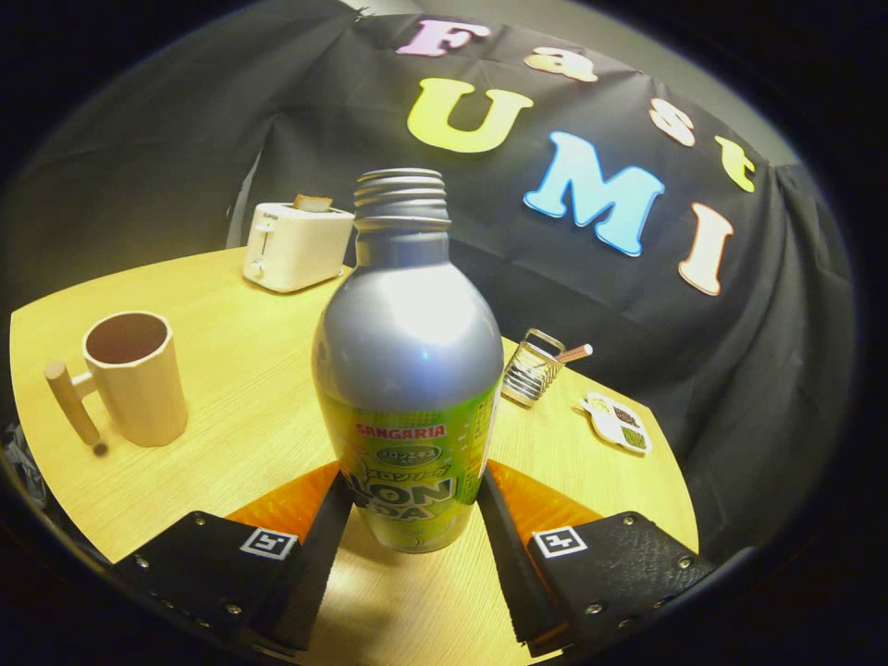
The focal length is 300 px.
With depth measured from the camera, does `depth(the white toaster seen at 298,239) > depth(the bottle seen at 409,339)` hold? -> Yes.
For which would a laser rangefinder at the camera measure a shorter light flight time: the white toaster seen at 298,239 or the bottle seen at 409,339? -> The bottle.
